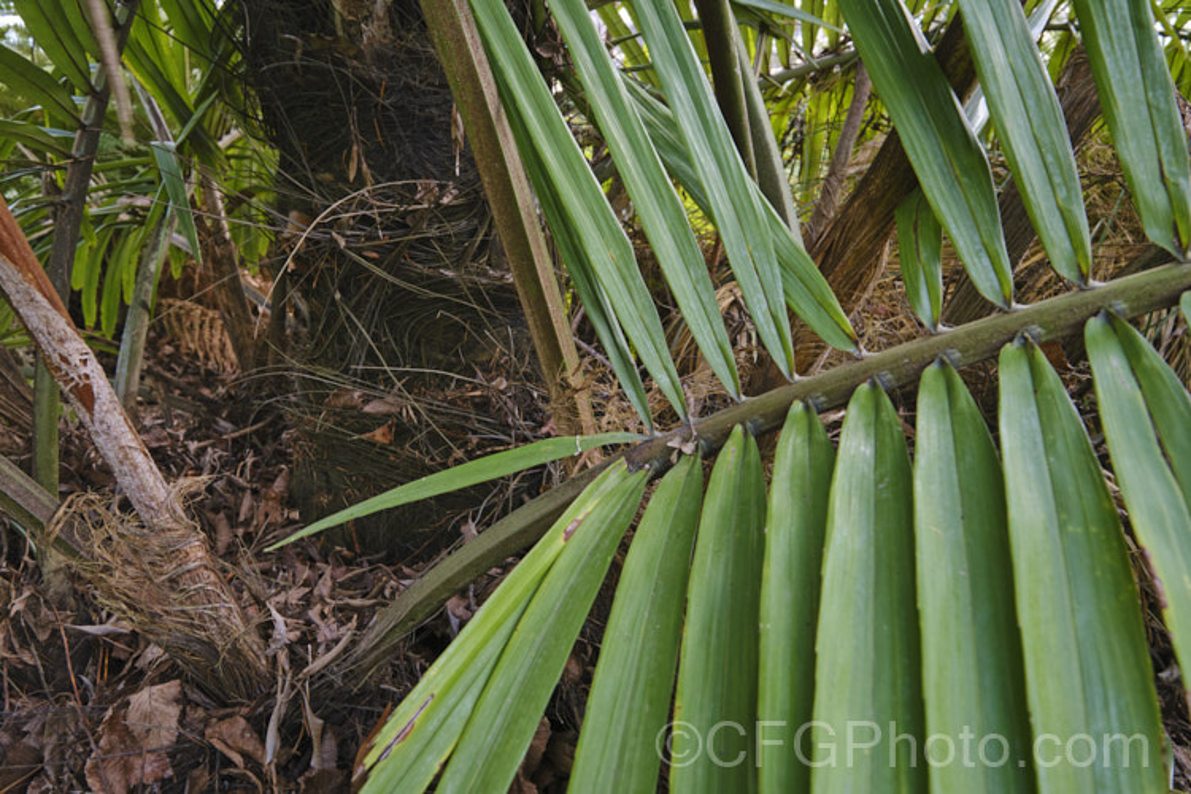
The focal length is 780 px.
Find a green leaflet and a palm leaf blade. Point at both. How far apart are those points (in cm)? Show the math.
Green leaflet: pixel (466, 478), depth ~ 60.0 cm
Palm leaf blade: pixel (466, 662), depth ~ 53.0 cm
Difference across the image ~ 11.9 cm
Depth difference = 60.0 - 53.0 = 7.0 cm
Total distance = sqrt(difference across the image**2 + depth difference**2) = sqrt(11.9**2 + 7.0**2) = 13.8 cm
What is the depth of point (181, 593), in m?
0.774
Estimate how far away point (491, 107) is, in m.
0.639
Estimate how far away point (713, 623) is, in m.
0.479
